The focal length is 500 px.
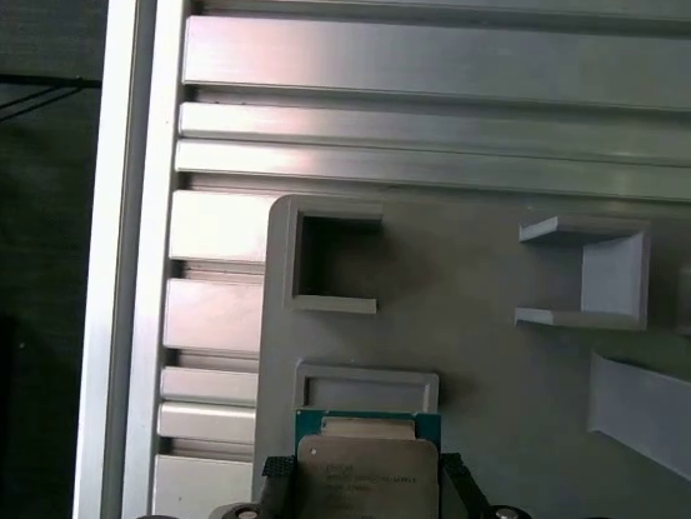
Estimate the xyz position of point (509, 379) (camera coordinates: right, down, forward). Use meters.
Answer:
(0.069, 0.051, 0.209)

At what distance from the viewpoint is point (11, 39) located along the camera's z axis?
1.13 metres

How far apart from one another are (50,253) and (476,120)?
112.4cm

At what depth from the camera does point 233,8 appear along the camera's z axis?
0.758ft

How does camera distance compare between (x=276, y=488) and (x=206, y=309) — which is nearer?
(x=276, y=488)

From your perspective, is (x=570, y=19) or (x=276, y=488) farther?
(x=570, y=19)

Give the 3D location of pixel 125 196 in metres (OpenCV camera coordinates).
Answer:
(-0.100, -0.028, 0.224)

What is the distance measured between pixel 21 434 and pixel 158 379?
109.6cm

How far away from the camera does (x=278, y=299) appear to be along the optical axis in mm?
213

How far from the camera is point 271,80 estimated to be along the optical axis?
0.23 meters

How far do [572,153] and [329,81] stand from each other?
0.369 ft

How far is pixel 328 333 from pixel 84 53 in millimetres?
1190

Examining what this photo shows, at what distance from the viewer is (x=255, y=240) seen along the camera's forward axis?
0.728 feet

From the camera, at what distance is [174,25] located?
0.23 meters

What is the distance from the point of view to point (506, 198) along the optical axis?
22.1 centimetres

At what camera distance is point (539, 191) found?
0.22 metres

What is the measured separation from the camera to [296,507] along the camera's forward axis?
144 millimetres

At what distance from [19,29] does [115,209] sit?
48.11 inches

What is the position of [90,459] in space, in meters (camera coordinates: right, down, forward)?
(-0.116, 0.091, 0.217)

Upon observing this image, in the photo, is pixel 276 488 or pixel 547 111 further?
pixel 547 111

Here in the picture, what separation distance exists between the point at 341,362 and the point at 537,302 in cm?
8.7
